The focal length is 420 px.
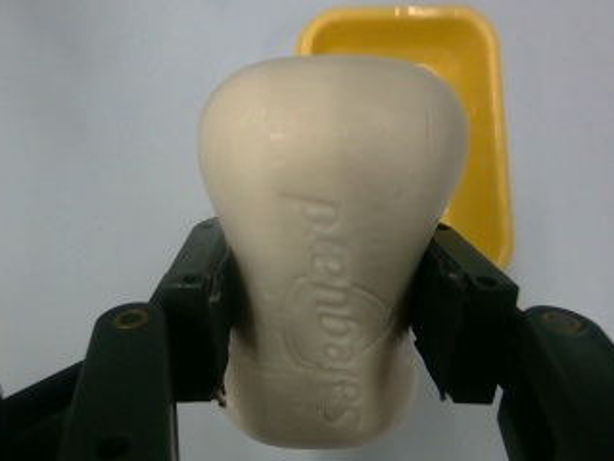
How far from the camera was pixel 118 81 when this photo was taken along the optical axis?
212 mm

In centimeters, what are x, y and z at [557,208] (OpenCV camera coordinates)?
(13.5, -1.2, 23.4)

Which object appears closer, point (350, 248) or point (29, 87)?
point (350, 248)

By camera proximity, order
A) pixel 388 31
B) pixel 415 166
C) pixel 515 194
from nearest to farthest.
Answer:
1. pixel 415 166
2. pixel 388 31
3. pixel 515 194

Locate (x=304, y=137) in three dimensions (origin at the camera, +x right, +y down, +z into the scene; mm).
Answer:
(-1, -13, 60)

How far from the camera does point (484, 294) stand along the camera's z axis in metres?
0.070

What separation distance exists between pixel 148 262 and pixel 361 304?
16.3 centimetres

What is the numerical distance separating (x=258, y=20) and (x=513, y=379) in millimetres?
213

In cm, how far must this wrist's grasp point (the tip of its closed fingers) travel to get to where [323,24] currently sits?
12.6

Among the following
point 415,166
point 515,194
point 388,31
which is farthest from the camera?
point 515,194

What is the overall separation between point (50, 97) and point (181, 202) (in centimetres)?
8.8

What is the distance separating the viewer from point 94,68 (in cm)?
21.1

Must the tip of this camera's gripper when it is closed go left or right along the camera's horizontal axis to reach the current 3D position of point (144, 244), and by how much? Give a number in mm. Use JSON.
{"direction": "left", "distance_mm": 84}

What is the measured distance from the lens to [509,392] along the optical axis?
0.234ft

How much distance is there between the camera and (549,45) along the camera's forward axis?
0.239 m

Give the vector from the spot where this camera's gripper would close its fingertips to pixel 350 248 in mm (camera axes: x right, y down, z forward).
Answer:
(6, -6, -44)

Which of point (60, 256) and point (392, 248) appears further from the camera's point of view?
point (60, 256)

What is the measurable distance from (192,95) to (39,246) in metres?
0.112

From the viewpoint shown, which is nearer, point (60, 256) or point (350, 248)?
point (350, 248)

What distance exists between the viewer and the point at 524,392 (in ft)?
0.220

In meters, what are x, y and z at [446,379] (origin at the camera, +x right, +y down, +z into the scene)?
(0.024, 0.026, 0.075)

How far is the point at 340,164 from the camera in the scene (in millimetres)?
61

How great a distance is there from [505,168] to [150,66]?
182 millimetres

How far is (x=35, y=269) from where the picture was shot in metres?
0.202

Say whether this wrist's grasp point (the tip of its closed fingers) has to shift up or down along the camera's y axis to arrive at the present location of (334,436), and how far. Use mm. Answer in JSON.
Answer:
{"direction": "down", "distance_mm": 31}

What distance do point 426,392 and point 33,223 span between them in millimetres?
221

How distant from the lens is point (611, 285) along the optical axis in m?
0.235
